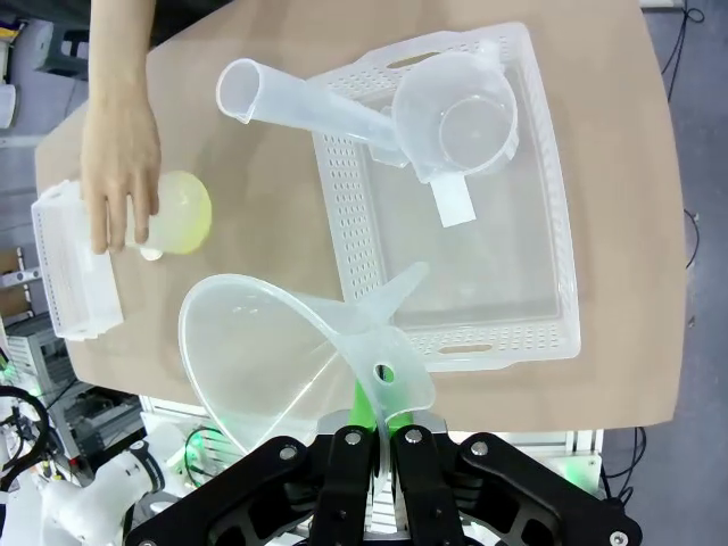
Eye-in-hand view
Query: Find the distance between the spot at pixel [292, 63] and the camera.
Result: About 45.0 centimetres from the camera.
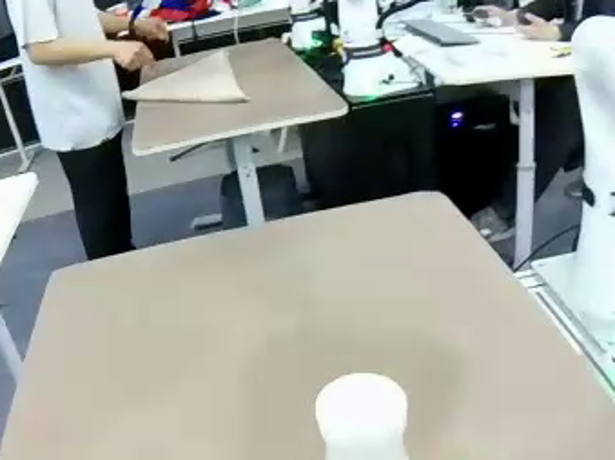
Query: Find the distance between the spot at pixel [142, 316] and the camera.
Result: About 79.0 centimetres from the camera.
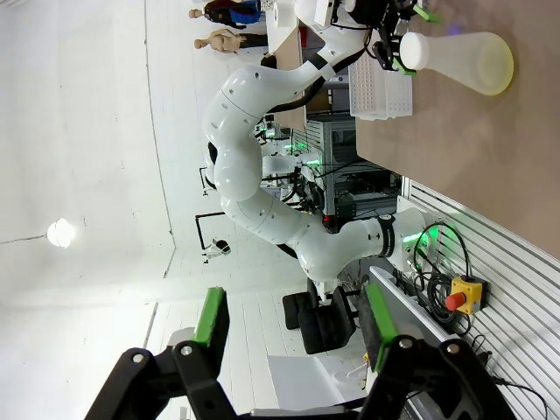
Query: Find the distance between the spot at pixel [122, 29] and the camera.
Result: About 385.3 centimetres from the camera.
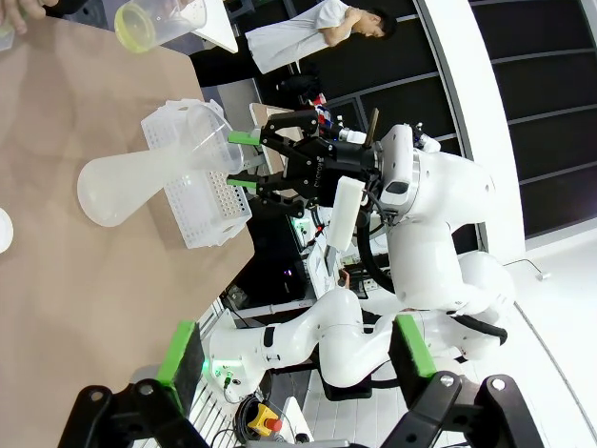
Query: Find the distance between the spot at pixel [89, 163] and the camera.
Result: About 42.8 centimetres from the camera.
